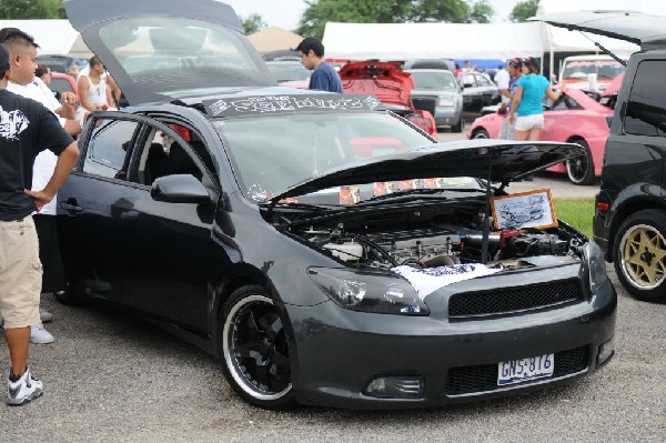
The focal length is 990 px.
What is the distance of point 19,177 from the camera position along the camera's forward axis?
507 centimetres

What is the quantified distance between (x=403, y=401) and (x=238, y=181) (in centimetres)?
162

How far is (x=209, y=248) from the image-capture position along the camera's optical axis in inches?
211

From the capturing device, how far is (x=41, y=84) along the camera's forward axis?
24.6 feet

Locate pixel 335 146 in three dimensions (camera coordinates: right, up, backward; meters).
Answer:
(0.02, 0.46, -5.99)

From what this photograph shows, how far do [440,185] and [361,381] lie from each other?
166cm

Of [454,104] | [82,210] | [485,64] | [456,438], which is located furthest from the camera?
[485,64]

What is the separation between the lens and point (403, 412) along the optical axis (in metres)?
4.88

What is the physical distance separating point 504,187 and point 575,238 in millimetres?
554

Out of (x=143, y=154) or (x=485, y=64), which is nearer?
(x=143, y=154)

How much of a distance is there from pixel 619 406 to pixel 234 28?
5.76 m

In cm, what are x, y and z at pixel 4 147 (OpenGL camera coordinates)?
(-166, 38, -502)

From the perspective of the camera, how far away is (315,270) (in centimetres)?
472

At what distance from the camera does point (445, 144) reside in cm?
504

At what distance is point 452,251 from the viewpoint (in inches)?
216

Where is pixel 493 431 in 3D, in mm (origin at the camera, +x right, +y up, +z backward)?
(746, -976, -4613)

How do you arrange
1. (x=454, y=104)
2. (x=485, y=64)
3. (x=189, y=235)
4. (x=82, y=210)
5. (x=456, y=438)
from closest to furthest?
1. (x=456, y=438)
2. (x=189, y=235)
3. (x=82, y=210)
4. (x=454, y=104)
5. (x=485, y=64)

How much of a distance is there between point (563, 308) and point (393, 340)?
957 millimetres

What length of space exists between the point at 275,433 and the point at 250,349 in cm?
60

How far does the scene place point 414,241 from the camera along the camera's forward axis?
212 inches

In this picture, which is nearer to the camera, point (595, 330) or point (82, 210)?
point (595, 330)

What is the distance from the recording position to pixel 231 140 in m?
5.75

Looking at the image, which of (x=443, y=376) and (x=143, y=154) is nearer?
(x=443, y=376)
